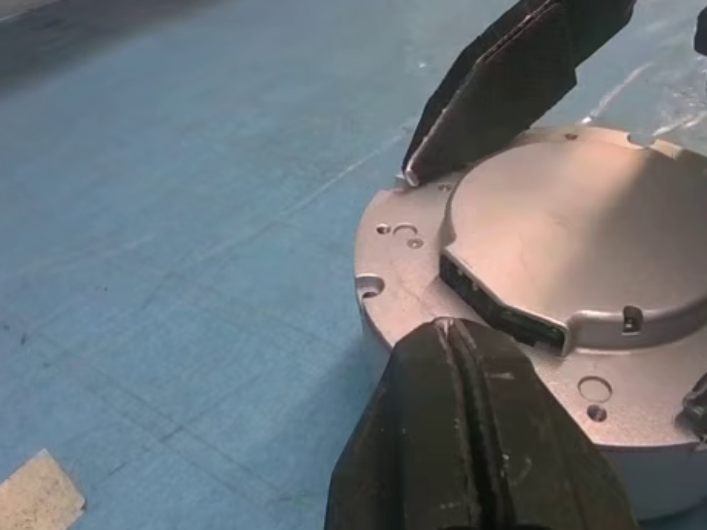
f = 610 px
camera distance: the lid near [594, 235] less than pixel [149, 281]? Yes
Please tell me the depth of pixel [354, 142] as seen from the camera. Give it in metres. Around 0.248 metres.
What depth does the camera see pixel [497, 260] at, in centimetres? It's roughly 11.0 centimetres from the lens.
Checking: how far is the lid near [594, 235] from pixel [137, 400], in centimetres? It comes to 11.6 centimetres.
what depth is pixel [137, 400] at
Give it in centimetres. Somewhere near 15.5 centimetres.
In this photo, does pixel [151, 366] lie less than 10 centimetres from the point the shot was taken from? No
